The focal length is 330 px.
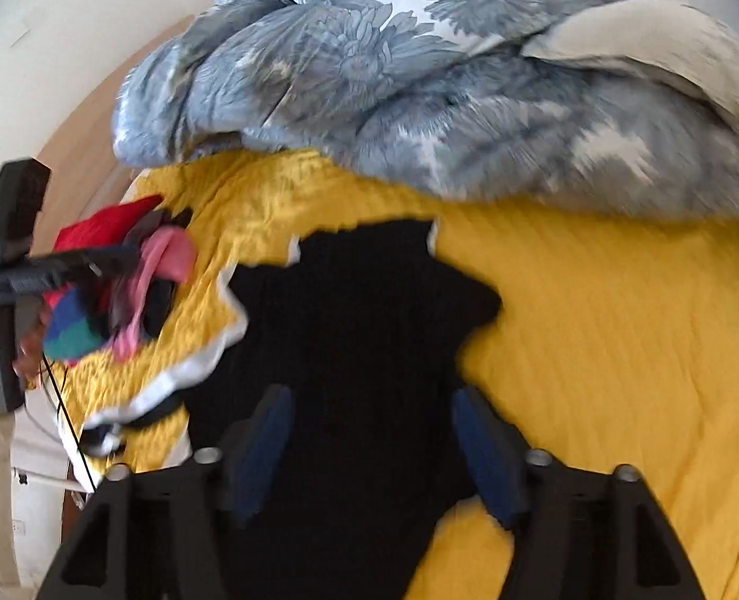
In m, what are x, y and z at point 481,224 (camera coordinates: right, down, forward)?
(0.117, -0.080, 0.321)

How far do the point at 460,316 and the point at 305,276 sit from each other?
0.542 ft

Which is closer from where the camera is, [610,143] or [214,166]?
[610,143]

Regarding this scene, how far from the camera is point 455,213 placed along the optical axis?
1.111 feet

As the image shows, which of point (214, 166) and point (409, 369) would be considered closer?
point (409, 369)

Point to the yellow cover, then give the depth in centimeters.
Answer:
[622,338], 22.3 centimeters

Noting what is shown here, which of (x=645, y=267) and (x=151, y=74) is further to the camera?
(x=151, y=74)

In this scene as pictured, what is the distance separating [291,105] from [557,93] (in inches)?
11.66

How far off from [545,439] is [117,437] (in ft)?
1.70

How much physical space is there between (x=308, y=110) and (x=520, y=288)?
303mm

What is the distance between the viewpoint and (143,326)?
0.39 m

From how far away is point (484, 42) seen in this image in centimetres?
23.3

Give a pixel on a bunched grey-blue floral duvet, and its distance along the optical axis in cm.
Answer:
[409,83], 28.8 cm

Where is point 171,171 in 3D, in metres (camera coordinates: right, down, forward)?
(-0.490, -0.321, 0.654)

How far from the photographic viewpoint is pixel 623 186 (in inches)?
8.11

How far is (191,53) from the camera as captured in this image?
0.985 feet

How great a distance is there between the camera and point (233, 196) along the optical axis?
49.3 cm

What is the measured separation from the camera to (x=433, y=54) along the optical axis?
0.811ft

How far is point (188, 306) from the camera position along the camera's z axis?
1.331 feet
